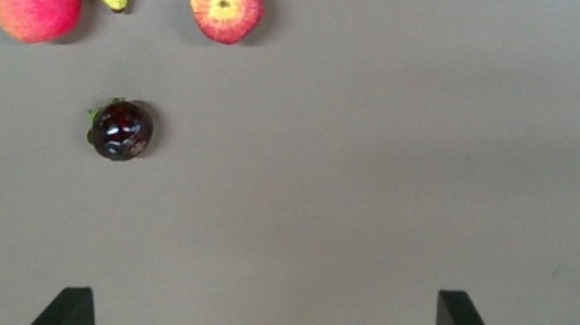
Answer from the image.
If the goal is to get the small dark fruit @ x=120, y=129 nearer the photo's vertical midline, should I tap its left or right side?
left
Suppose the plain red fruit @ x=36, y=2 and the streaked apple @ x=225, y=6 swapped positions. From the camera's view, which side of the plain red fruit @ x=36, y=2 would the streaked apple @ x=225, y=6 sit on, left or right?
left
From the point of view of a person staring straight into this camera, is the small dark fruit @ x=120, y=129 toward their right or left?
right
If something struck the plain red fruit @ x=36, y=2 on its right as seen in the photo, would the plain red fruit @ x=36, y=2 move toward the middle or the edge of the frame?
the edge
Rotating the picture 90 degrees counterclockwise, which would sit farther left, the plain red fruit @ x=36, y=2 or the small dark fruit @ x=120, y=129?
the plain red fruit
